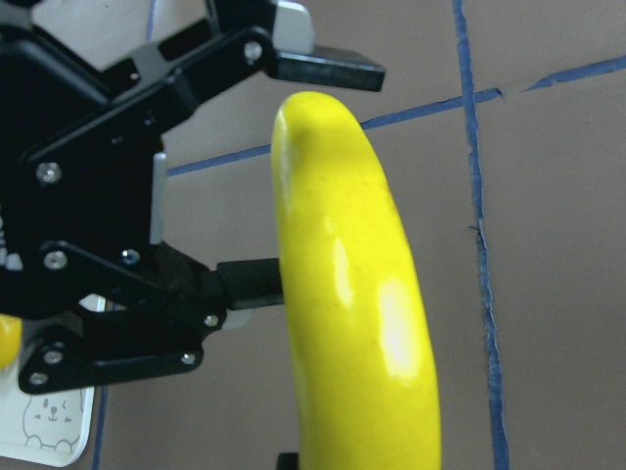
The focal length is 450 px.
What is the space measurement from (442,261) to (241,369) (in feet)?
0.673

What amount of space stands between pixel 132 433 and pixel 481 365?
348 millimetres

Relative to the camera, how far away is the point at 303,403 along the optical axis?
0.117 metres

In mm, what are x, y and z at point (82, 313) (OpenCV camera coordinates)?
(-78, 27, 152)

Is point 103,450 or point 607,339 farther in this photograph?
point 103,450

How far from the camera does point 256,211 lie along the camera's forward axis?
44.9 cm

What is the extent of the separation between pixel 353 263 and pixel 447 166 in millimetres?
277

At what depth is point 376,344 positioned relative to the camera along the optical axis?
0.354 ft

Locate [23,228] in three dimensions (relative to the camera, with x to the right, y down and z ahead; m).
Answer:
(-0.075, -0.001, 0.117)

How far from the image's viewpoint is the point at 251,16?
0.371ft

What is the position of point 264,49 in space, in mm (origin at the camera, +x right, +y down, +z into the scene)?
(-13, -47, 116)

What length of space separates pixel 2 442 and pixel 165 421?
0.877ft

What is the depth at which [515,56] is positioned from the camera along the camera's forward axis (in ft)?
1.190

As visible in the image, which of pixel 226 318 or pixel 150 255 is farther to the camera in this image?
pixel 226 318

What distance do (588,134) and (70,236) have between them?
0.338m

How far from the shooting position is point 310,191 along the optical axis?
0.130m

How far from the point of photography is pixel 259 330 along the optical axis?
0.414 meters

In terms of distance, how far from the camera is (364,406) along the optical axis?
0.106 meters

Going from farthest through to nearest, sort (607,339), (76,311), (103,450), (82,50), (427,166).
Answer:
(82,50) > (103,450) > (427,166) > (607,339) > (76,311)

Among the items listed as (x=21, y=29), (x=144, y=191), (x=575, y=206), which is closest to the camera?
(x=21, y=29)

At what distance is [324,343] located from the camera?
0.112 meters

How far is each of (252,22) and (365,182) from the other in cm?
5.2

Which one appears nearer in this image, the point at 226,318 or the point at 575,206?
the point at 226,318
